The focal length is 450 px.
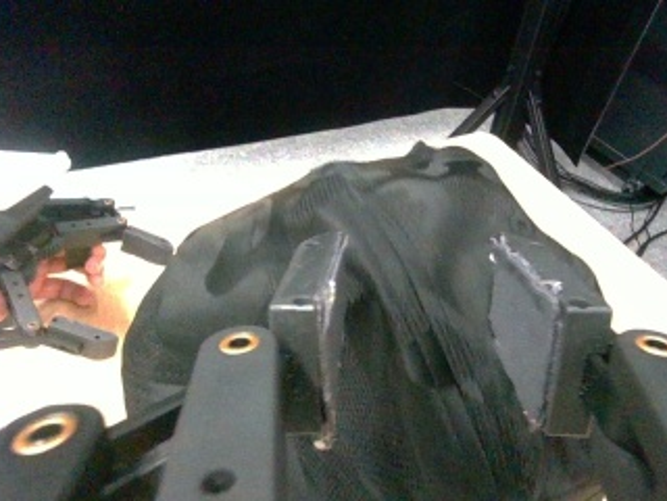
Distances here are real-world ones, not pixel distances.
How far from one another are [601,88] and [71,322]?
1.48m

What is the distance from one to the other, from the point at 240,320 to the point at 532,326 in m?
0.10

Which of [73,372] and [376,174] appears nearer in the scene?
[376,174]

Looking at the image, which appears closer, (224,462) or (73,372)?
(224,462)

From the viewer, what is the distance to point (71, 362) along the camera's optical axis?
380 millimetres

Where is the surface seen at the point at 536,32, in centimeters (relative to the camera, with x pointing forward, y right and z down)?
(129.2, 60.6, -64.9)

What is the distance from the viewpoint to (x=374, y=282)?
13.2cm

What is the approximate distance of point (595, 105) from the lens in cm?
132.5

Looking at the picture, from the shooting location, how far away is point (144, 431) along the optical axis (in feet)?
0.23

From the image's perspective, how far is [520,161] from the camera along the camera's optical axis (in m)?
0.60

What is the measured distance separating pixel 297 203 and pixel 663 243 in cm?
162.6

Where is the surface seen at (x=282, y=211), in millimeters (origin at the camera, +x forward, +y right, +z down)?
(154, -17, -13)

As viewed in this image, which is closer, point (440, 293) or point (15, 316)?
point (440, 293)

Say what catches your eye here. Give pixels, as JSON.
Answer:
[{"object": "mesh", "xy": [424, 314]}]

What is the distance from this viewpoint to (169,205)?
51.3 centimetres

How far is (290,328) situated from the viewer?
0.08 meters

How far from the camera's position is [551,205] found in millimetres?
537

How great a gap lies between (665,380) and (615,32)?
1494 mm
